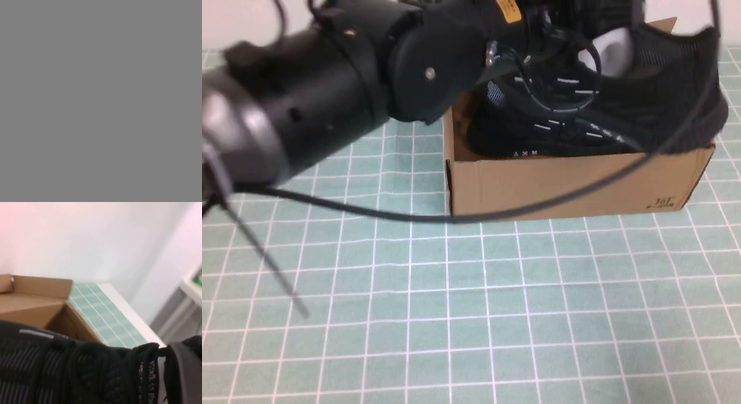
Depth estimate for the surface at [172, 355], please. 9.9 cm.
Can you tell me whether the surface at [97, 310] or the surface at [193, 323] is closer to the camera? The surface at [97, 310].
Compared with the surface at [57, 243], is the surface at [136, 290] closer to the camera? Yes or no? No.
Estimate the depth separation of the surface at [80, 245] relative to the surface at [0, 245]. 11.8 cm.
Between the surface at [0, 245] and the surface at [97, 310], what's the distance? 27.1 cm.
